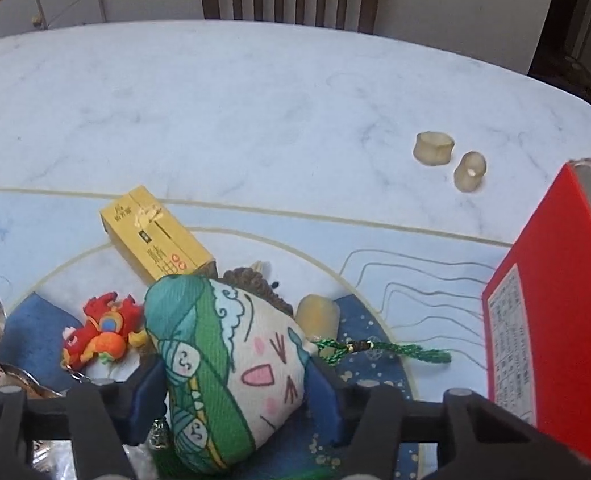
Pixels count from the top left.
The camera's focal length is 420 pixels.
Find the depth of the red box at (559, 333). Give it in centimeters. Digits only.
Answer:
15.1
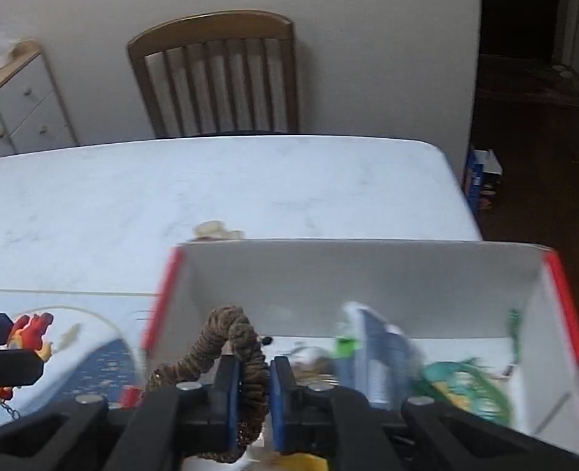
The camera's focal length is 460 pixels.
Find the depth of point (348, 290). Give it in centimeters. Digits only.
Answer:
35.3
